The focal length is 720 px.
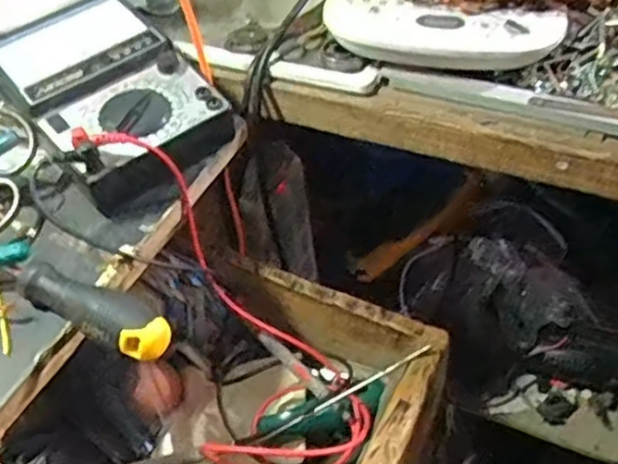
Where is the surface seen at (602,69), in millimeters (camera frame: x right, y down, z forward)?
(196, -108, 478)

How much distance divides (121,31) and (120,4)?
20mm

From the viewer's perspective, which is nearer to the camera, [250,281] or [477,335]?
[250,281]

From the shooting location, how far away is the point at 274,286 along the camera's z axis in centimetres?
52.0

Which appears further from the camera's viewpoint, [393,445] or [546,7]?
[546,7]

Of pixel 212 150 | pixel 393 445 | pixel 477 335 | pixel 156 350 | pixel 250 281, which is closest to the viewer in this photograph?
pixel 156 350

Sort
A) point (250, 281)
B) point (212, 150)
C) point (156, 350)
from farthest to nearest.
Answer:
point (250, 281) > point (212, 150) > point (156, 350)

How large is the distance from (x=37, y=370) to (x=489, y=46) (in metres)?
0.340

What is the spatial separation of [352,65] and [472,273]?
320 millimetres

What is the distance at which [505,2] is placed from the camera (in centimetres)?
49.8

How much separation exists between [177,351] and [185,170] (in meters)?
0.163

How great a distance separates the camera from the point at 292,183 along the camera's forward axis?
2.172ft

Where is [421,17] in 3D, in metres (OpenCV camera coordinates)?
(0.079, -0.150, 0.497)

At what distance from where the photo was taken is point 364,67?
1.675 feet

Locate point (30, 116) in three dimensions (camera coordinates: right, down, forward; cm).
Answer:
(-18.1, -7.5, 46.1)

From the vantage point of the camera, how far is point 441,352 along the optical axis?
1.542ft

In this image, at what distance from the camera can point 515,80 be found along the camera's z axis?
481 mm

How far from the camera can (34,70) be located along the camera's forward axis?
1.817ft

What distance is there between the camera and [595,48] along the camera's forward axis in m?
0.486

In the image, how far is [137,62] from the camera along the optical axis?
19.12 inches

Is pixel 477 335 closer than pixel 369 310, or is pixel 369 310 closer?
pixel 369 310

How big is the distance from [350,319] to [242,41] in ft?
0.753

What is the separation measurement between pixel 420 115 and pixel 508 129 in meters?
0.059
